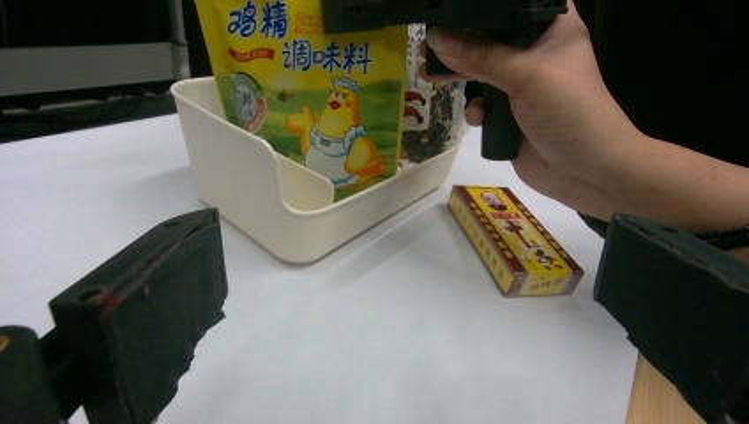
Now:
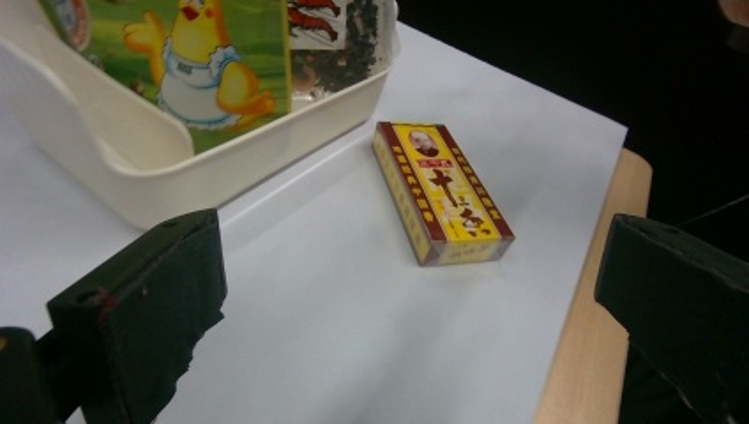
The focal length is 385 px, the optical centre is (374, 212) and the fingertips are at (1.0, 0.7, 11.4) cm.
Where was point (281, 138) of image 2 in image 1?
[386, 194]
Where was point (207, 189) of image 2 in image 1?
[337, 230]
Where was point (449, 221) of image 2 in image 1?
[526, 258]
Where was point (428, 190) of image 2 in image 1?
[504, 235]
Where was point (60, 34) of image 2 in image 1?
[237, 123]
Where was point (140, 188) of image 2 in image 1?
[299, 224]
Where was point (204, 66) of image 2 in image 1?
[339, 140]
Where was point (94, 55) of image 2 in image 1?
[263, 135]
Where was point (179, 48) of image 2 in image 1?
[323, 128]
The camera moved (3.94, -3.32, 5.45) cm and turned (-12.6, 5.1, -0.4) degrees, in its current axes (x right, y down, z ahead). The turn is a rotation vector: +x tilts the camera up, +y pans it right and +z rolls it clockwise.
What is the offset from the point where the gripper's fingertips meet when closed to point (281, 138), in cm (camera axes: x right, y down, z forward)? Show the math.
Match in image 1: (386, 194)
Lens distortion: small
Corrected for the turn = (386, 194) rotated by (12.6, -5.1, 0.4) degrees = (352, 107)
Disparity in x = 352 − 281 = 71 px
Pixels from centre = 352 − 374 = -22 px
Depth = (focal length × move right − pixels from centre × move ahead) ÷ disparity = (385 × 3.94 − (-22) × 5.45) ÷ 71 = (1516.9 − (-119.9)) ÷ 71 = 1636.8 ÷ 71 = 23.1 cm
Right of the camera = (x − centre x) × depth ÷ focal length = (281 − 374) × 23.1 ÷ 385 = -5.6 cm
Down from the camera = (y − centre y) × depth ÷ focal length = (138 − 212) × 23.1 ÷ 385 = -4.4 cm
From the fingertips = (right, down, depth) − fingertips = (-5.6, -4.4, 23.1) − (1.0, 0.7, 11.4) = (-6.6, -5.1, 11.7) cm
Between the fingers? no
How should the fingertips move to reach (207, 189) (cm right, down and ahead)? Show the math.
Match in image 1: (337, 230)
Lens distortion: small
Corrected for the turn = (337, 230) rotated by (12.6, -5.1, 0.4) degrees = (301, 144)
Disparity in x = 301 − 207 = 94 px
Pixels from centre = 301 − 374 = -73 px
Depth = (focal length × move right − pixels from centre × move ahead) ÷ disparity = (385 × 3.94 − (-73) × 5.45) ÷ 94 = (1516.9 − (-397.85)) ÷ 94 = 1914.75 ÷ 94 = 20.4 cm
Right of the camera = (x − centre x) × depth ÷ focal length = (207 − 374) × 20.4 ÷ 385 = -8.8 cm
Down from the camera = (y − centre y) × depth ÷ focal length = (189 − 212) × 20.4 ÷ 385 = -1.2 cm
From the fingertips = (right, down, depth) − fingertips = (-8.8, -1.2, 20.4) − (1.0, 0.7, 11.4) = (-9.8, -1.9, 9.0) cm
Between the fingers? no
